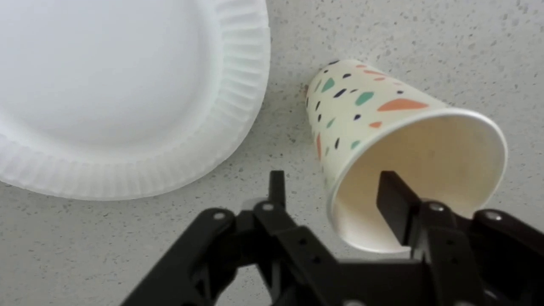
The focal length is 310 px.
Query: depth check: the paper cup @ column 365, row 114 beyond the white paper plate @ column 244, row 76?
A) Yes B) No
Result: B
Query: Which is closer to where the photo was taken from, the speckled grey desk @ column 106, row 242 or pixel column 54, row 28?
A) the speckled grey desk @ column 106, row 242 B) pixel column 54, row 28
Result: B
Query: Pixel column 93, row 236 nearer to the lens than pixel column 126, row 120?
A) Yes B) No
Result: B
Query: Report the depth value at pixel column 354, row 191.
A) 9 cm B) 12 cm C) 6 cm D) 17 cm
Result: D
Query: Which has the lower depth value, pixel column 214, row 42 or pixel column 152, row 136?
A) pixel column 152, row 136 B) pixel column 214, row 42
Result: B
